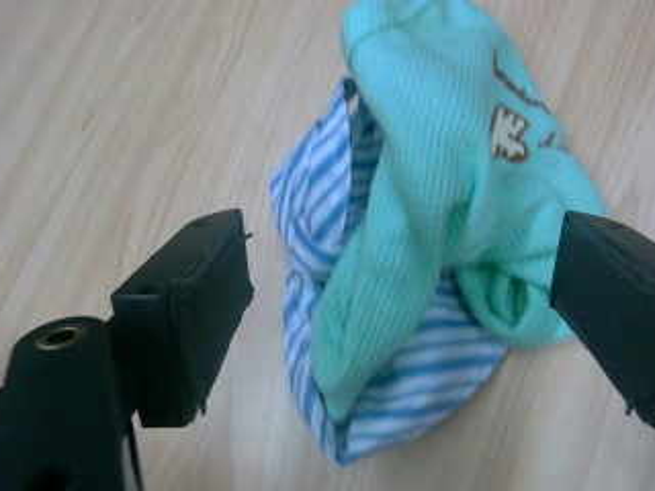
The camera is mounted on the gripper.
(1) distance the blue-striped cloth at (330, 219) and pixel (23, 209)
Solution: 8.6 inches.
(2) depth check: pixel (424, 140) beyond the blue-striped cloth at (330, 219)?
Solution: No.
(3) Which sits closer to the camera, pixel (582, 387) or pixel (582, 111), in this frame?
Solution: Pixel (582, 387).
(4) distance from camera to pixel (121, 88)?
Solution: 11.1 inches.
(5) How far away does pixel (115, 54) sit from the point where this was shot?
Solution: 11.5 inches.
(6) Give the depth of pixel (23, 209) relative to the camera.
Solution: 11.3 inches.
